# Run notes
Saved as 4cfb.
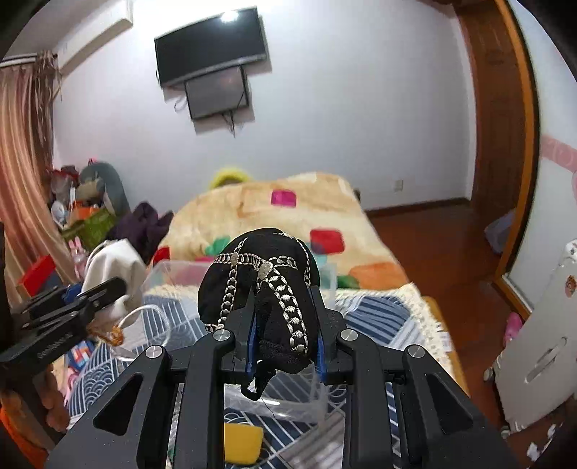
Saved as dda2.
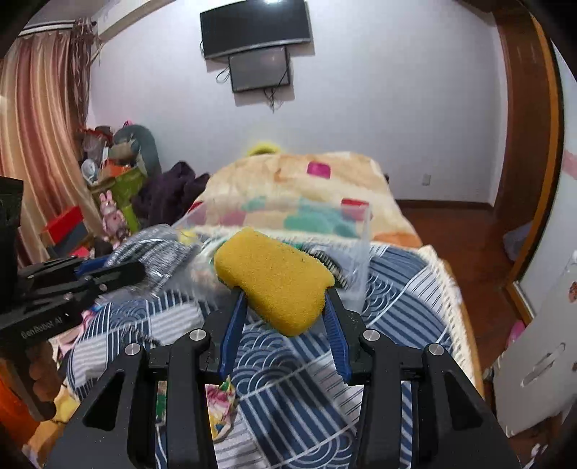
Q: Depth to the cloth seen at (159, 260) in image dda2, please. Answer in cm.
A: 14
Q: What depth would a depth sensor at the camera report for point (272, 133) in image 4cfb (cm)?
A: 134
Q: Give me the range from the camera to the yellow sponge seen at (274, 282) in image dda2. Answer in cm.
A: 10
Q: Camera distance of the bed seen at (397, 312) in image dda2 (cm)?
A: 21
